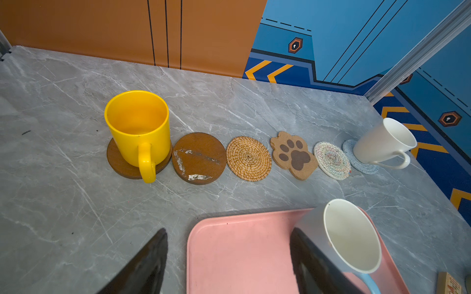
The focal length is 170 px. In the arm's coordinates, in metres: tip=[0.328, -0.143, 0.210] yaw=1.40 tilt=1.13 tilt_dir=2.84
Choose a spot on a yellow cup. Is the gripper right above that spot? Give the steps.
Yellow cup: pixel (136, 111)
Spot straight below the gripper: (193, 262)
Error right in the image ~ -0.123 m
Error up in the image ~ 0.188 m
Image right, in the arm's axes = (cos(yaw), sin(yaw)) = (cos(1.40), sin(1.40)) = (0.170, 0.985)
Image up, in the arm's axes = (-sin(yaw), cos(yaw)) = (-0.985, 0.170)
Move = error right * image right + error up * image up = -0.123 * (0.170, 0.985) + 0.188 * (-0.985, 0.170) = (-0.206, -0.089) m
New position = tip + move = (0.328, -0.143) + (-0.206, -0.089) = (0.122, -0.232) m
Distance to move = sqrt((-0.206)**2 + (-0.089)**2) = 0.224 m
Lined up (within 0.02 m)? 0.224 >= 0.02, so no
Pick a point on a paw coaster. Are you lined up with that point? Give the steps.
Paw coaster: pixel (293, 158)
Spot straight below the gripper: (193, 262)
Error right in the image ~ 0.213 m
Error up in the image ~ 0.195 m
Image right, in the arm's axes = (cos(yaw), sin(yaw)) = (cos(1.40), sin(1.40)) = (0.170, 0.985)
Image up, in the arm's axes = (-sin(yaw), cos(yaw)) = (-0.985, 0.170)
Move = error right * image right + error up * image up = 0.213 * (0.170, 0.985) + 0.195 * (-0.985, 0.170) = (-0.156, 0.243) m
New position = tip + move = (0.328, -0.143) + (-0.156, 0.243) = (0.172, 0.100) m
Distance to move = sqrt((-0.156)**2 + 0.243**2) = 0.289 m
Lined up (within 0.02 m)? 0.289 >= 0.02, so no
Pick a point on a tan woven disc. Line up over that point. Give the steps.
Tan woven disc: pixel (249, 158)
Spot straight below the gripper: (193, 262)
Error right in the image ~ 0.100 m
Error up in the image ~ 0.180 m
Image right, in the arm's axes = (cos(yaw), sin(yaw)) = (cos(1.40), sin(1.40)) = (0.170, 0.985)
Image up, in the arm's axes = (-sin(yaw), cos(yaw)) = (-0.985, 0.170)
Move = error right * image right + error up * image up = 0.100 * (0.170, 0.985) + 0.180 * (-0.985, 0.170) = (-0.160, 0.129) m
New position = tip + move = (0.328, -0.143) + (-0.160, 0.129) = (0.168, -0.014) m
Distance to move = sqrt((-0.160)**2 + 0.129**2) = 0.206 m
Lined up already (within 0.02 m)? 0.206 >= 0.02, so no
